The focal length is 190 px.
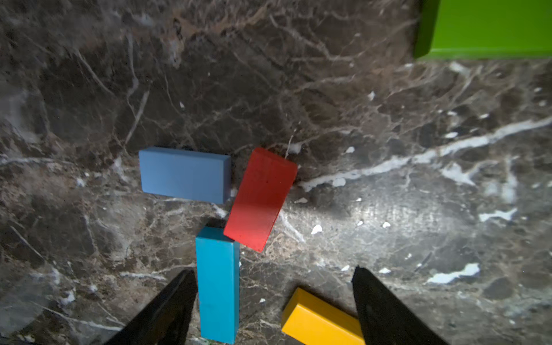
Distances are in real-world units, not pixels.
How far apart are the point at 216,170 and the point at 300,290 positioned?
0.11 metres

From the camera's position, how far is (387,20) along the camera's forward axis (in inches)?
4.01

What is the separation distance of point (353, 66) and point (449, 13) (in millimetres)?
41

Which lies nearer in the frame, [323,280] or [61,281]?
[323,280]

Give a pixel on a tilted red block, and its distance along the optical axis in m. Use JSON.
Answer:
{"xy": [261, 198], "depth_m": 0.123}

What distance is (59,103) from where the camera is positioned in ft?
0.48

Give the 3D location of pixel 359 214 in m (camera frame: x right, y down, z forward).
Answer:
(0.059, 0.029, 0.129)

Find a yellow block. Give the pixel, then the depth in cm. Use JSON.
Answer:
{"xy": [321, 322], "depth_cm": 14.0}

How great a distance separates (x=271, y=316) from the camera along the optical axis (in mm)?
165

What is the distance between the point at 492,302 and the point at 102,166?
297mm

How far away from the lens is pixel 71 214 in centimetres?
17.3

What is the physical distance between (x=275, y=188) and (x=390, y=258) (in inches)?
3.68

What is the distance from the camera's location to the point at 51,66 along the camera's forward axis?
141 mm

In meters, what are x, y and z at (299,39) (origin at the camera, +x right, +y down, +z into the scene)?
(0.016, -0.069, 0.111)

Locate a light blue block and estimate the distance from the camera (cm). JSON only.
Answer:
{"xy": [183, 175], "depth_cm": 12.8}

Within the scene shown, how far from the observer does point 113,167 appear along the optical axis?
0.503 ft

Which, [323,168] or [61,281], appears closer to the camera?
[323,168]

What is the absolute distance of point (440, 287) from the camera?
13.3cm

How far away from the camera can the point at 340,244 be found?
137 mm

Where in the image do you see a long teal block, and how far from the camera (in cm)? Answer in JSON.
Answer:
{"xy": [218, 283], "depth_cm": 14.7}

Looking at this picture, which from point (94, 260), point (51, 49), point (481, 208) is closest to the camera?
point (481, 208)
